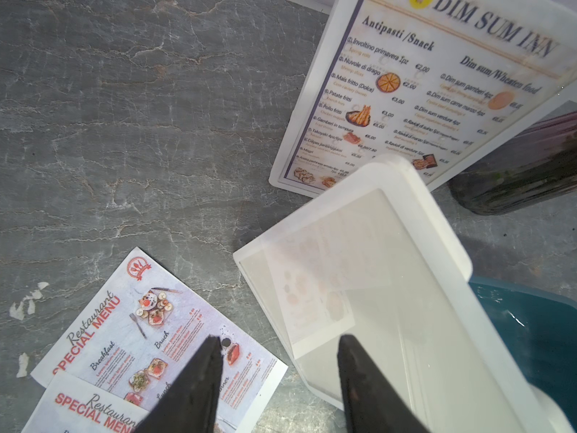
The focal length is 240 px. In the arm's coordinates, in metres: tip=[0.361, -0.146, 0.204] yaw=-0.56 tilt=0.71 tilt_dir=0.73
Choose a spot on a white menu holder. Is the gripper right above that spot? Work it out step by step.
White menu holder: at (362, 266)
Spot straight below the gripper: (237, 297)
Error right in the picture ~ 0.051 m
Error up in the picture ~ 0.030 m
Picture right, in the arm's axes = (cos(yaw), sin(yaw)) = (cos(-0.56), sin(-0.56)) = (0.847, -0.531)
Picture up, in the arm's axes = (-sin(yaw), cos(yaw)) = (0.531, 0.847)
Move = error right * picture right + error up * picture up = 0.051 * (0.847, -0.531) + 0.030 * (0.531, 0.847) = (0.059, -0.002) m
Goal = tip + move = (0.361, -0.146) + (0.059, -0.002) = (0.420, -0.148) m
Distance to move = sqrt(0.059**2 + (-0.002)**2) = 0.059 m
Lined up (within 0.02 m)? 0.059 >= 0.02, so no
